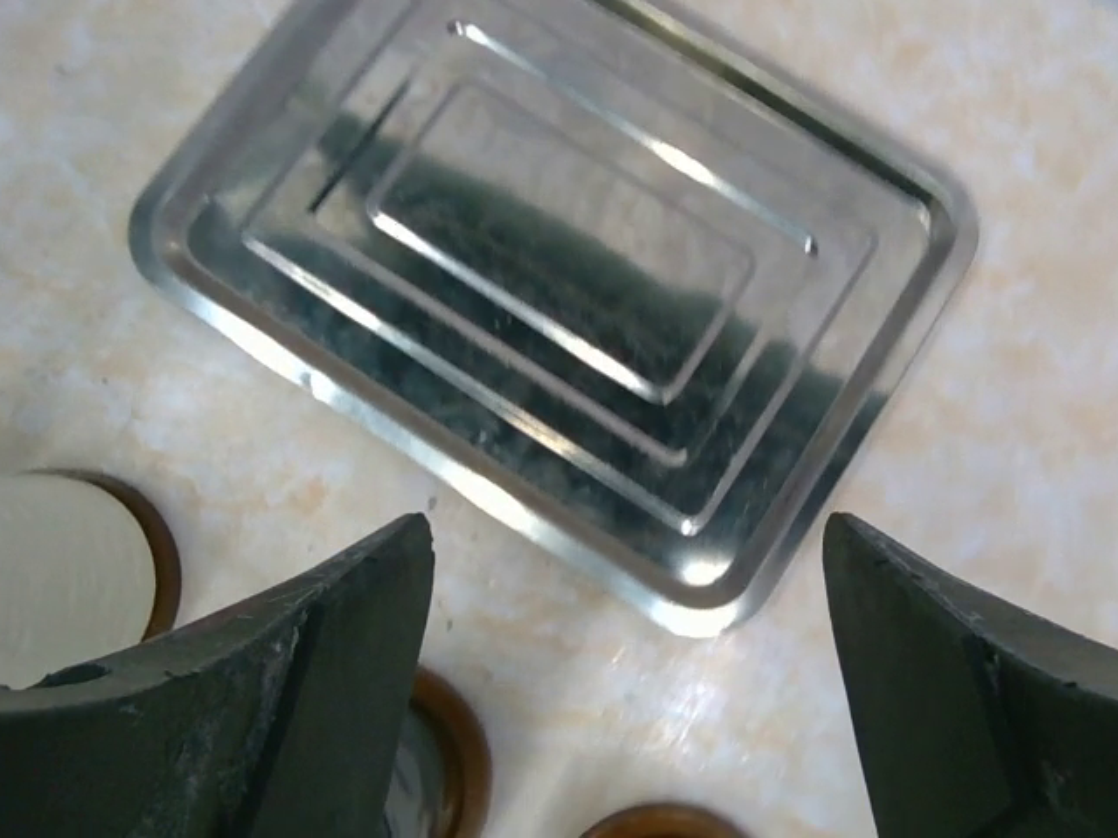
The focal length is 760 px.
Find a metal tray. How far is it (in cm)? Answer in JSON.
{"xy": [573, 252], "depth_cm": 36.9}
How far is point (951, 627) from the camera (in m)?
0.089
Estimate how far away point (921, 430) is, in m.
0.364
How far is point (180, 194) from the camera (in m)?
0.365
